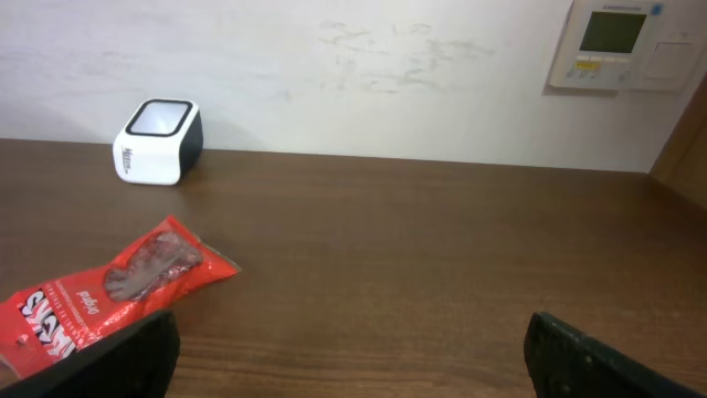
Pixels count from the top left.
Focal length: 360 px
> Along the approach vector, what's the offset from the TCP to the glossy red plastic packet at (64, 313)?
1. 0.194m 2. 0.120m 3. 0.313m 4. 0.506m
2.
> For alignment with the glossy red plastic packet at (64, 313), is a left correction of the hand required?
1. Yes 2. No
1.
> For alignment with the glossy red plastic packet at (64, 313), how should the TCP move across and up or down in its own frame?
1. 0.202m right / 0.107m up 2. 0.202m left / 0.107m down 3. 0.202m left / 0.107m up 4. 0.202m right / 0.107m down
2.
